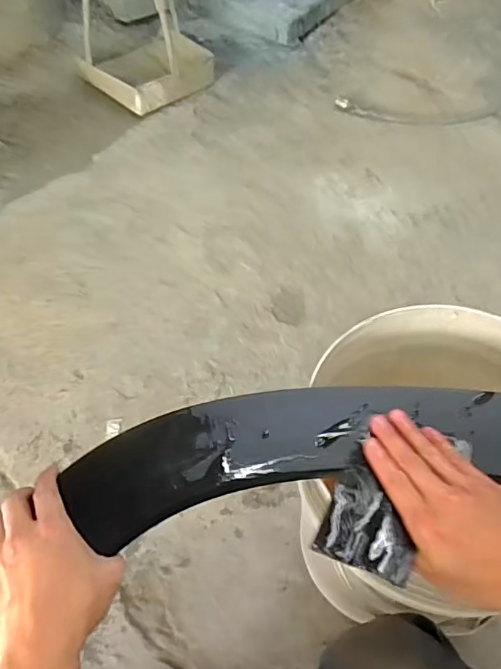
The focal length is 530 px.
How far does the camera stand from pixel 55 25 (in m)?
1.492

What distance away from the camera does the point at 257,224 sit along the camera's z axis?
1.166 m

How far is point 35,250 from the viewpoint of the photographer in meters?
1.157

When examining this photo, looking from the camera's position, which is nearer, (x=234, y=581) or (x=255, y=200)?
(x=234, y=581)

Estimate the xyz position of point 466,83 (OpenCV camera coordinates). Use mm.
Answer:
(554, -632, 1418)

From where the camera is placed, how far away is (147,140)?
1349 millimetres

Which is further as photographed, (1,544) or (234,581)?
(234,581)

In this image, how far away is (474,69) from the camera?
1450mm

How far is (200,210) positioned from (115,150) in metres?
0.289

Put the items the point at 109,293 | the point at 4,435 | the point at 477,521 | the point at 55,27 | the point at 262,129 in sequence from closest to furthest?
the point at 477,521 → the point at 4,435 → the point at 109,293 → the point at 262,129 → the point at 55,27

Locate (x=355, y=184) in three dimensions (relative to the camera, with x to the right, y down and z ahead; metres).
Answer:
(0.239, -0.331, 1.233)

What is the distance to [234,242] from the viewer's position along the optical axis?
112.7 cm

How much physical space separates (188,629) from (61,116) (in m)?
1.194

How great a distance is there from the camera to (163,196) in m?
1.246

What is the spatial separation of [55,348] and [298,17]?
1127 mm

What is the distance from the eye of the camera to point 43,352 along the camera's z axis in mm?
990

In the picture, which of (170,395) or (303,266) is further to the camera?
(303,266)

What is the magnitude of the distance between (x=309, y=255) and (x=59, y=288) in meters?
0.502

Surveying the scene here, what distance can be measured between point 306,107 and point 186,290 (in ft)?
2.069

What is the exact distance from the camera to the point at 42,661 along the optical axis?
307mm

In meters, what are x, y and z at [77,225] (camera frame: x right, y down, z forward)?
(-0.374, -0.229, 1.203)

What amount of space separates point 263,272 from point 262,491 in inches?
18.01

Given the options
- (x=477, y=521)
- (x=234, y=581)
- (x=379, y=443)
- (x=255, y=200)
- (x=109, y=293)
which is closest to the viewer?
(x=477, y=521)
